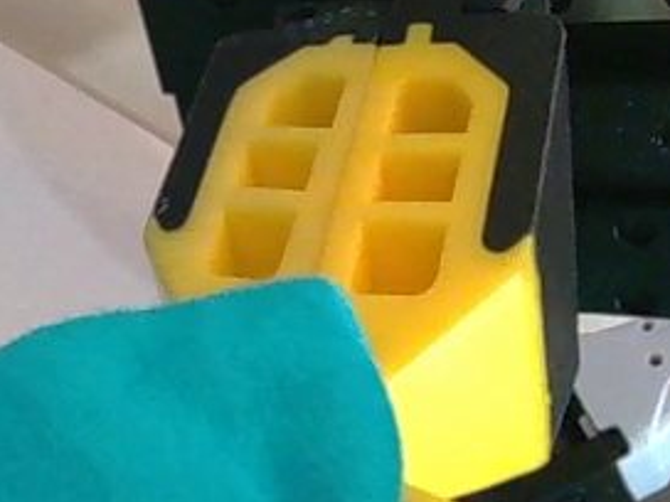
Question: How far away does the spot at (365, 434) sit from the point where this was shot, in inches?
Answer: 2.7 in

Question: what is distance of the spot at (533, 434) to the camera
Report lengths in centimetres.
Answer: 11.9 cm

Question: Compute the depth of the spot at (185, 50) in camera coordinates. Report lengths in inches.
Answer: 6.5 in

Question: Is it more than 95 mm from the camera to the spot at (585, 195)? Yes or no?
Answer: yes

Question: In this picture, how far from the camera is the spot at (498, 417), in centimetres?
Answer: 11.4 cm

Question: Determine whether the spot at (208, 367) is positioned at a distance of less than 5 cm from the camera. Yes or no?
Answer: no

